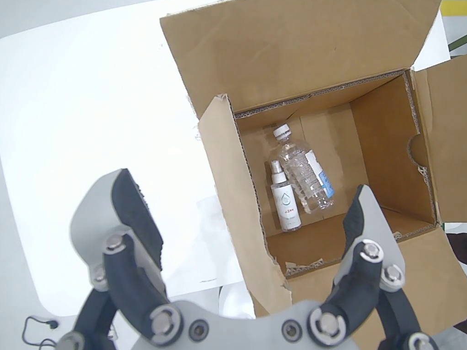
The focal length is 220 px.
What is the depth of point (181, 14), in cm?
18.3
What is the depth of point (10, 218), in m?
0.96
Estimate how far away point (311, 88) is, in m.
0.28
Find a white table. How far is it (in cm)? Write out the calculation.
Pixel: (77, 114)
Edges: (147, 2), (198, 290)
Span in the image = √((198 − 147)² + (290 − 2)²) = 292 px
Real span ≈ 59.2 cm
Depth = focal length × real span ÷ span in the image = 220 × 59.2 ÷ 292 = 44.6 cm
